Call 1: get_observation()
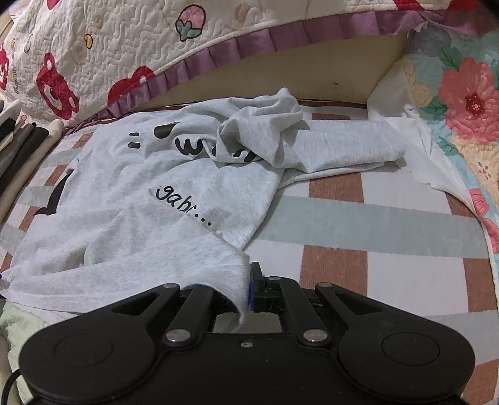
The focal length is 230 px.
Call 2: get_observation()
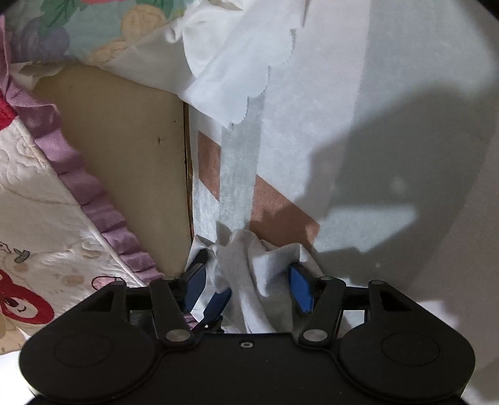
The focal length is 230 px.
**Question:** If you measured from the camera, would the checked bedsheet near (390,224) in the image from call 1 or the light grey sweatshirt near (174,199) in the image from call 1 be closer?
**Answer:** The checked bedsheet.

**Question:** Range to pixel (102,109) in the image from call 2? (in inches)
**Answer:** ~9.0 in.

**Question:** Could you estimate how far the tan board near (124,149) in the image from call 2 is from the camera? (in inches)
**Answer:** ~11.0 in.

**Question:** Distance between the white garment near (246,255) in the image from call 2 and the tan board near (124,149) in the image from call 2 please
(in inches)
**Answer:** ~9.4 in.

